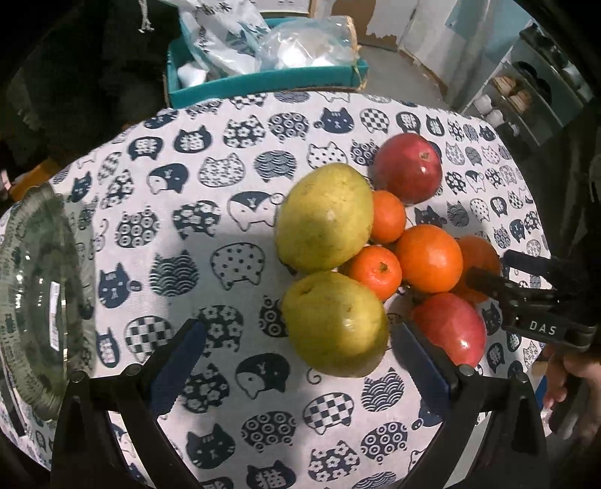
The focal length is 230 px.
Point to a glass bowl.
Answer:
(34, 301)

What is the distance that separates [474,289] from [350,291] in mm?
123

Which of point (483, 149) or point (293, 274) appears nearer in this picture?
point (293, 274)

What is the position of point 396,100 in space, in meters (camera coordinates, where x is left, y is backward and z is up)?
(-0.130, -0.236, 0.202)

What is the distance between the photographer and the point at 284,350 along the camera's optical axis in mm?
162

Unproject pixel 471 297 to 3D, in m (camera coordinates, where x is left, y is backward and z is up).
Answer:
(-0.155, -0.162, -0.039)

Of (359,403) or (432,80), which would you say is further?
(432,80)

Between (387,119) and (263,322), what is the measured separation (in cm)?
26.3

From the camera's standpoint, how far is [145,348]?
0.130 metres

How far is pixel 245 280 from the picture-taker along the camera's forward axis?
0.561 feet

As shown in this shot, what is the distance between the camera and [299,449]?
131 mm

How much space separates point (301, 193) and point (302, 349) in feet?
0.303

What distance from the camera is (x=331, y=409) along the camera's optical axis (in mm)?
149

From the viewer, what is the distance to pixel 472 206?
237 millimetres

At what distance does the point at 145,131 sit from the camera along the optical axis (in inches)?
6.87

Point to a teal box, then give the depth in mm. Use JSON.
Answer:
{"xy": [263, 81], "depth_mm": 279}

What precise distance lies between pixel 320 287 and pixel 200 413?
12.5 centimetres

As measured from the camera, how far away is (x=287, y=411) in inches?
5.68

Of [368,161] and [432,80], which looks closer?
[368,161]
